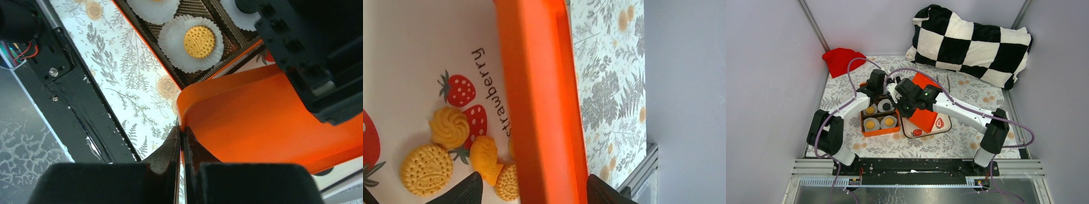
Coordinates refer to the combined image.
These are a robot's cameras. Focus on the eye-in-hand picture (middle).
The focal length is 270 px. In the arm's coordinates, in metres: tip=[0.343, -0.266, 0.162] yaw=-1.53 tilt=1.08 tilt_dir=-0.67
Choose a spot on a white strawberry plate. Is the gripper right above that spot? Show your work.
White strawberry plate: at (384, 64)
Where the gripper would land: (411, 149)
Error right in the image ≈ -0.017 m
Error up in the image ≈ 0.071 m
Image right, in the arm's axes = (cos(yaw), sin(yaw)) = (cos(-1.53), sin(-1.53)) = (0.041, -0.999)
Image up, in the arm's axes = (-sin(yaw), cos(yaw)) = (0.999, 0.041)
Move = error right × image right + error up × image up = -0.017 × (0.041, -0.999) + 0.071 × (0.999, 0.041) = (0.070, 0.020) m
New position = tip + move = (0.343, -0.266) + (0.070, 0.020) = (0.413, -0.246) m
Distance to move = √(0.070² + 0.020²) = 0.073 m
Lined up (within 0.02 m)? 0.073 ≥ 0.02, so no
